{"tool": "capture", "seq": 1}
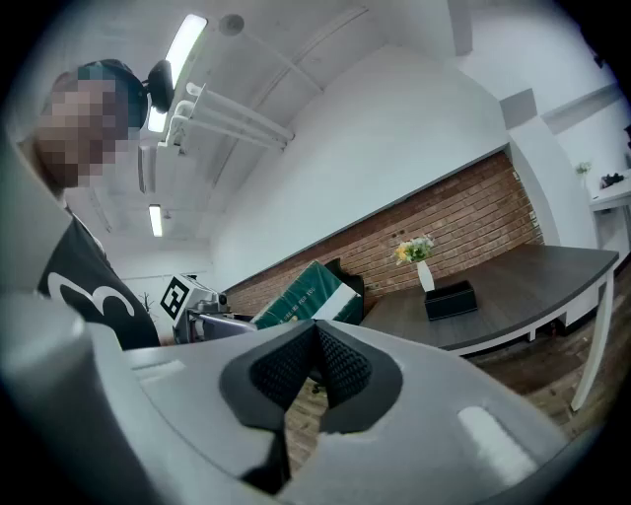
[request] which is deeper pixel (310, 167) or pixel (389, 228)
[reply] pixel (310, 167)
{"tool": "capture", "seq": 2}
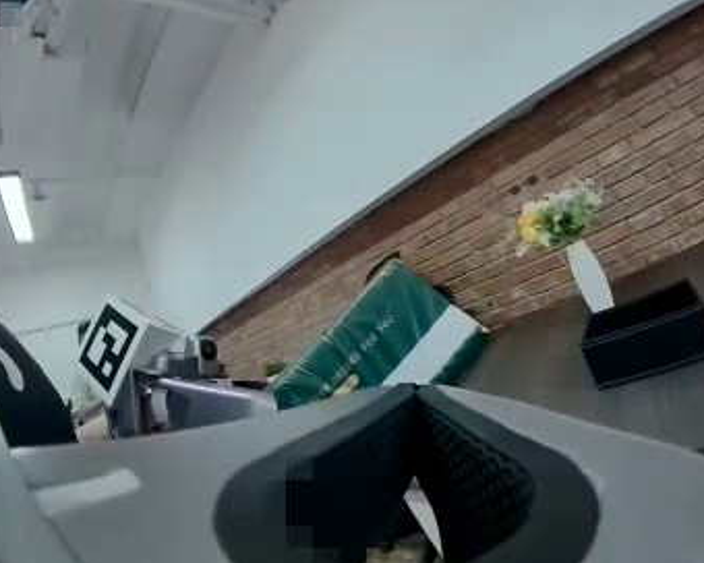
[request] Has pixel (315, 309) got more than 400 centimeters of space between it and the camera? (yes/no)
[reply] no
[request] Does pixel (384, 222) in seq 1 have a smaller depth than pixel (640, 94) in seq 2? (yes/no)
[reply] no
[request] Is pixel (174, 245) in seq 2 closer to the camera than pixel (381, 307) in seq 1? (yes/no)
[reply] no
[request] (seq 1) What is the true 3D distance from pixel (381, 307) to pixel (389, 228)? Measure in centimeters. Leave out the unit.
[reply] 61.4
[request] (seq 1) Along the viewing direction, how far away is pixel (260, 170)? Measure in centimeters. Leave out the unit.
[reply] 191.2
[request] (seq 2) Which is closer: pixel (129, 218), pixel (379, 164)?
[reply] pixel (379, 164)
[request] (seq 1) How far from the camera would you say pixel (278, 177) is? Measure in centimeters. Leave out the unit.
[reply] 168.3
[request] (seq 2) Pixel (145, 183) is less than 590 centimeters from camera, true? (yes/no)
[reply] yes
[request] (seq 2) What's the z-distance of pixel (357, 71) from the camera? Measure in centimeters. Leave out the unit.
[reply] 111.8
